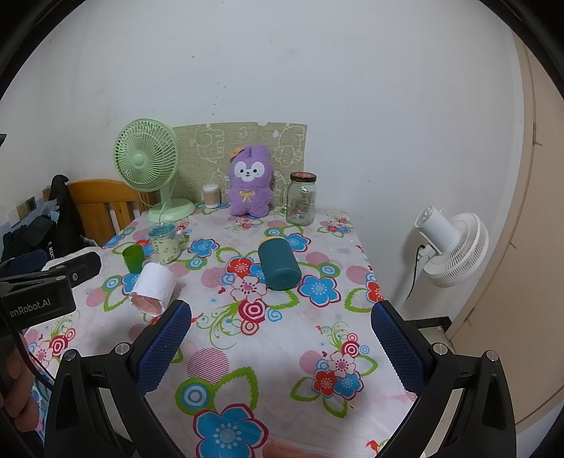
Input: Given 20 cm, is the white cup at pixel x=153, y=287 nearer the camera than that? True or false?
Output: False
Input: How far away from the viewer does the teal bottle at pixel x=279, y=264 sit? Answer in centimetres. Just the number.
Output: 37.7
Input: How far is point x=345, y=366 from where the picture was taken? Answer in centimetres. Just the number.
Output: 25.5
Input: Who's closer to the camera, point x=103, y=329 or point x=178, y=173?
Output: point x=103, y=329
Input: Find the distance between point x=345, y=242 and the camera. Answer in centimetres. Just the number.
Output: 55.3
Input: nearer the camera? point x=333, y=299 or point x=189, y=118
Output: point x=333, y=299
